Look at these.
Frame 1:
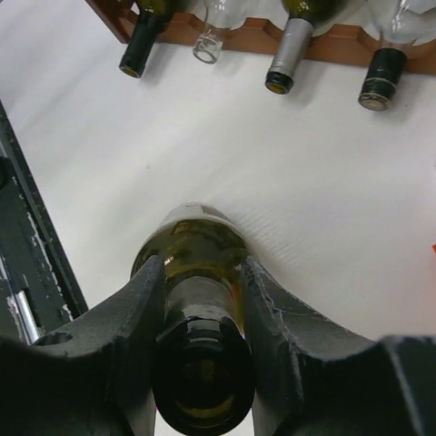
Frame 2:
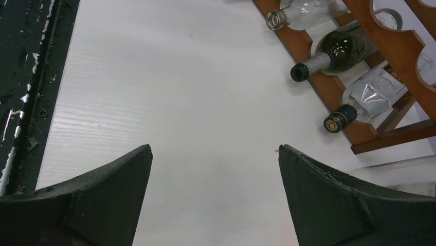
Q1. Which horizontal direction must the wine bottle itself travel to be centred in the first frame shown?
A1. Right.

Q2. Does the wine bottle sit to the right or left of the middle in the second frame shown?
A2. Right.

